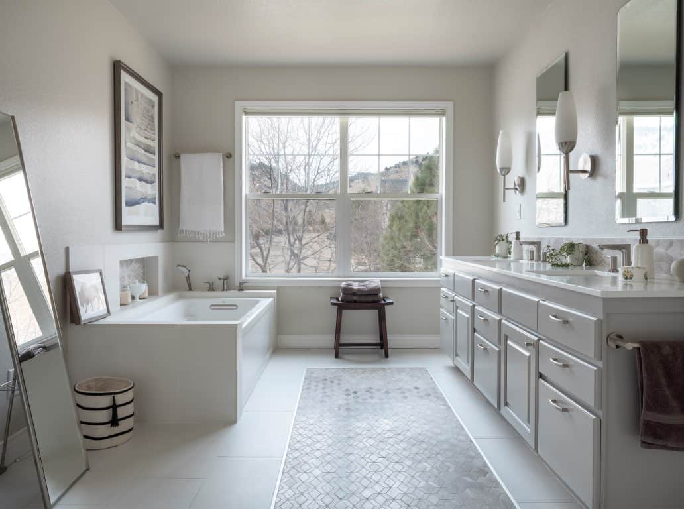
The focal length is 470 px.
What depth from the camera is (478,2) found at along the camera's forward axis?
3.06 m

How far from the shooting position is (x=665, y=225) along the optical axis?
2.03 metres

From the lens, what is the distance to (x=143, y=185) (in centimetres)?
359

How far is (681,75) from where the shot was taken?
195 centimetres

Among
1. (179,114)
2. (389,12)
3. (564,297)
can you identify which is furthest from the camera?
(179,114)

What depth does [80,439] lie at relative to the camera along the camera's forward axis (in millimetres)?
2096

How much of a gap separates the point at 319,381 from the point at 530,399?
5.27 ft

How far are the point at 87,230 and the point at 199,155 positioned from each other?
154cm

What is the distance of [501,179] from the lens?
13.3ft

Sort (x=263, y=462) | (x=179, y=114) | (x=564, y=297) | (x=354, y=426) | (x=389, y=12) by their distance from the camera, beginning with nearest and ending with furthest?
(x=564, y=297) < (x=263, y=462) < (x=354, y=426) < (x=389, y=12) < (x=179, y=114)

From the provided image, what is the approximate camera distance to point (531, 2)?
3.07 metres

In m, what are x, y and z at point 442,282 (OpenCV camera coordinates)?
(0.78, 0.22, 3.70)

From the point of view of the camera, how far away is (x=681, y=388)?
151 centimetres

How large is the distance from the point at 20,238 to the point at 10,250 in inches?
3.5

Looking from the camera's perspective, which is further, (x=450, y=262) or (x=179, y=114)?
(x=179, y=114)

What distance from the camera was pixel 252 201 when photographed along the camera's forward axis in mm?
4348

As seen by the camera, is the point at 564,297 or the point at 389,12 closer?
the point at 564,297

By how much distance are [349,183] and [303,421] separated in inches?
91.9

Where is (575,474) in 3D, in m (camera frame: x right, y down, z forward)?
(0.84, 0.79, 1.71)

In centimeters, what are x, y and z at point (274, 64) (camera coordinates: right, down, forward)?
(-59, -166, 415)

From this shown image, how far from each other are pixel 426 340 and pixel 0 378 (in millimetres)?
3189

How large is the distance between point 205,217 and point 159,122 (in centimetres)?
86
